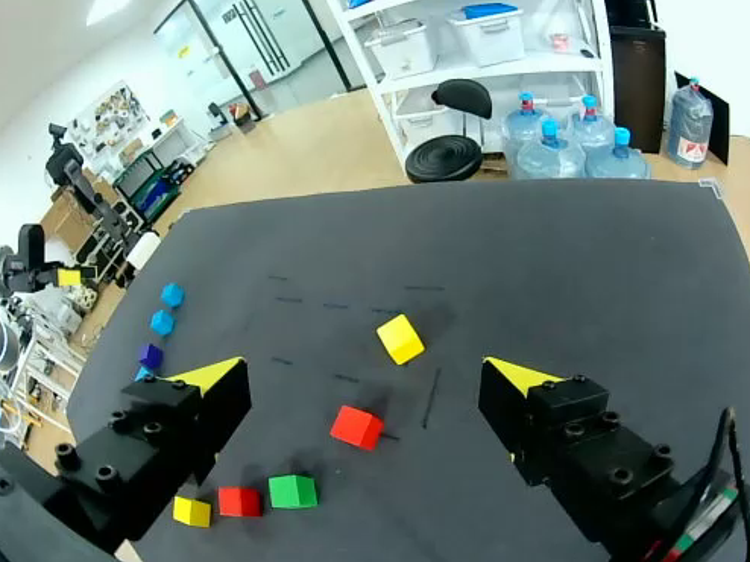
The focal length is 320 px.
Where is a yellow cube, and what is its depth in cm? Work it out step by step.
Position in the image: (401, 340)
Edges: (388, 321), (411, 357)
Size in the image = √((411 − 388)² + (357 − 321)²) = 43 px
Actual size ≈ 4.0 cm
Depth = focal length × actual size / size in the image = 320 × 4.0 / 43 = 29.8 cm
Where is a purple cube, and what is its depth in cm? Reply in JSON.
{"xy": [151, 356], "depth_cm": 41.0}
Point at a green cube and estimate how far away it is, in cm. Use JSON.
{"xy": [293, 492], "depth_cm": 20.7}
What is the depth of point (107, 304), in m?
2.551
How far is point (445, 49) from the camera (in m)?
1.521
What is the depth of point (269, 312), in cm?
41.1
